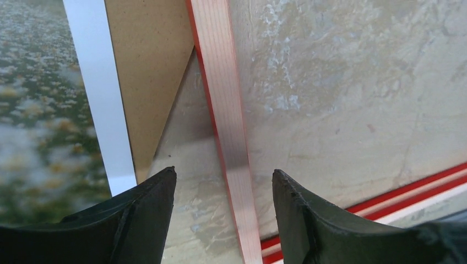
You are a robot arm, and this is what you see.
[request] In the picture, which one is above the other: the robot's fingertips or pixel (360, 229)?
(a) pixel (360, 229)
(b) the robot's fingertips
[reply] b
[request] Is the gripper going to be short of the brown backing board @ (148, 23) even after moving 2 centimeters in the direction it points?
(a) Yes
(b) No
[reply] a
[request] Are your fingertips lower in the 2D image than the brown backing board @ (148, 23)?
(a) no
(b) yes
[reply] b
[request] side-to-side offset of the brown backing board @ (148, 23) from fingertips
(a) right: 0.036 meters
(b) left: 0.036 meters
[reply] b
